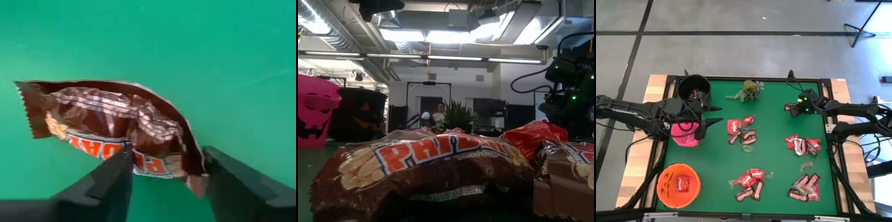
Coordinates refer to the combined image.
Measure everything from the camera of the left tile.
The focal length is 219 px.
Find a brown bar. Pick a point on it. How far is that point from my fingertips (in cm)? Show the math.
Where the fingertips would meet: at (166, 157), depth ≈ 10.9 cm
Brown bar: at (112, 125), depth ≈ 9.7 cm
Forward = object depth - fingertip depth = 9.7 - 10.9 = -1.2 cm
Right of the fingertips ≈ -2.5 cm
Down from the fingertips ≈ -1.6 cm
Straight-line distance = sqrt(forward^2 + right^2 + down^2) = sqrt((-1.2)^2 + (-2.5)^2 + (-1.6)^2) = 3.2 cm
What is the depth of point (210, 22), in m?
0.124
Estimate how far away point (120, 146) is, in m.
0.098
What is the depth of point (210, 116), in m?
0.114
